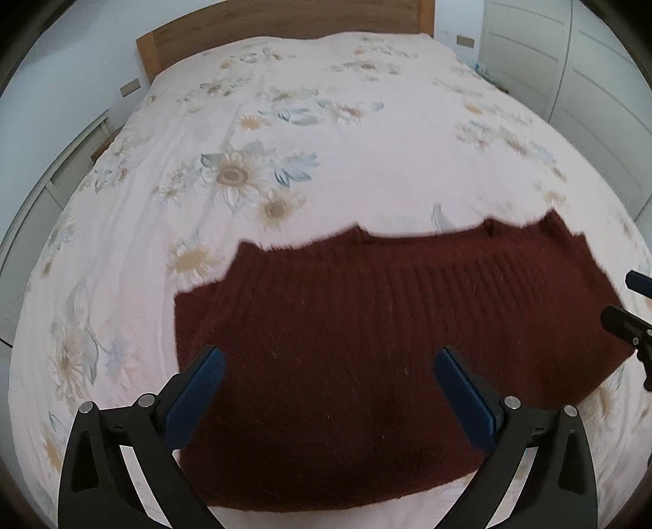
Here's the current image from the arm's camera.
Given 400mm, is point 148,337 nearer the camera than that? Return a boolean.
True
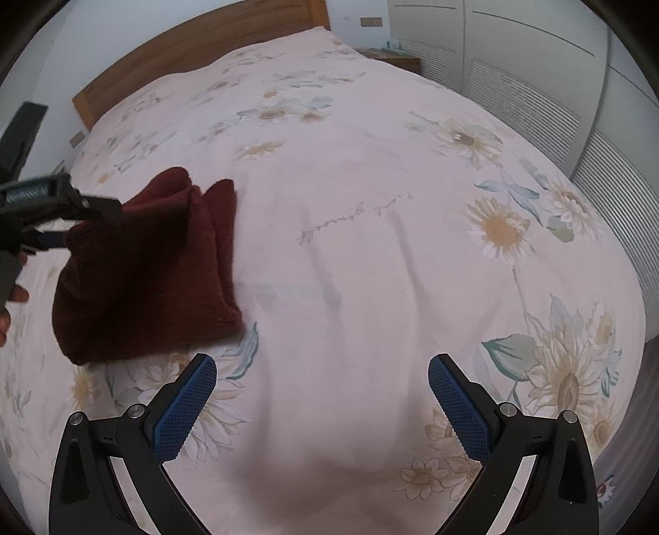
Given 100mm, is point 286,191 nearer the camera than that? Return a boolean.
False
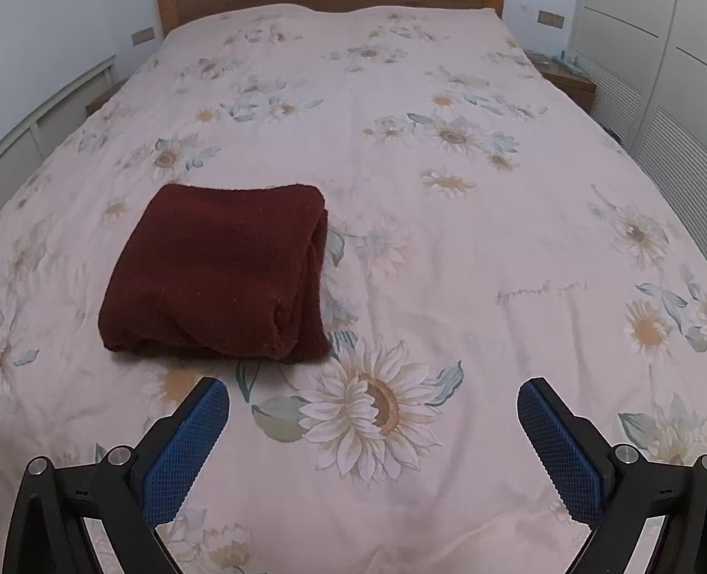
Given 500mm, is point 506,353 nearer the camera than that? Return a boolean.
True
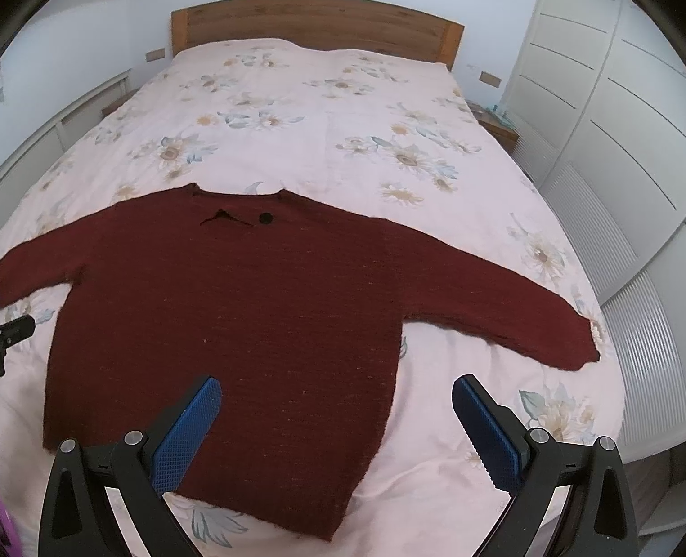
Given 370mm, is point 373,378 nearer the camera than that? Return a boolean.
True
